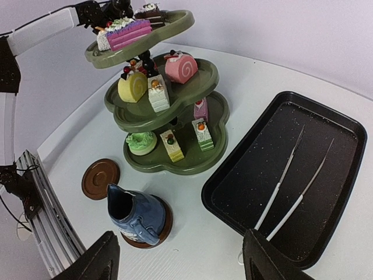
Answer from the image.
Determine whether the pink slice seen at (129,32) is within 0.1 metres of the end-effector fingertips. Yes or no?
No.
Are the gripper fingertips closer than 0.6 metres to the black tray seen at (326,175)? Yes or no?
Yes.
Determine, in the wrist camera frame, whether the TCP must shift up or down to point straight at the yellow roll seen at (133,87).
Up.
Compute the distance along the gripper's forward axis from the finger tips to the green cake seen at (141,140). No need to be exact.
0.35 metres.
